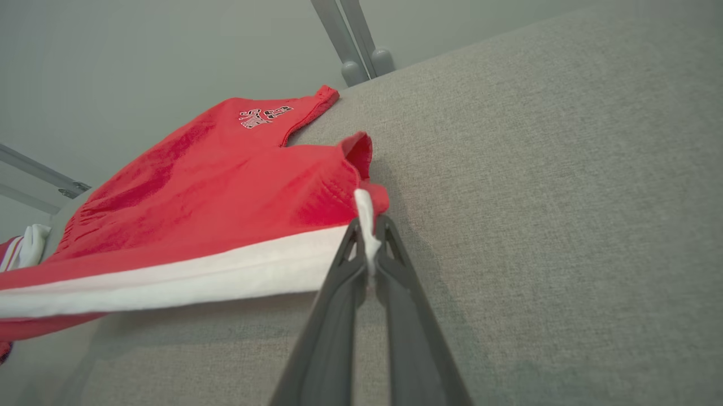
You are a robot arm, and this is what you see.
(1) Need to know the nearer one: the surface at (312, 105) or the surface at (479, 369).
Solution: the surface at (479, 369)
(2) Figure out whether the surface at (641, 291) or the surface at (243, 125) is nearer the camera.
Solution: the surface at (641, 291)
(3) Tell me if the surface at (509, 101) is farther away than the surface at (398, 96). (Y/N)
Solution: N
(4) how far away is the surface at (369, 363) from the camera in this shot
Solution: 15.5 centimeters
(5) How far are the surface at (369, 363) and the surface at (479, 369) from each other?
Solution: 5.8 centimeters
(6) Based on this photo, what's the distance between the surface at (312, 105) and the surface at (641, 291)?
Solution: 29.8 centimeters
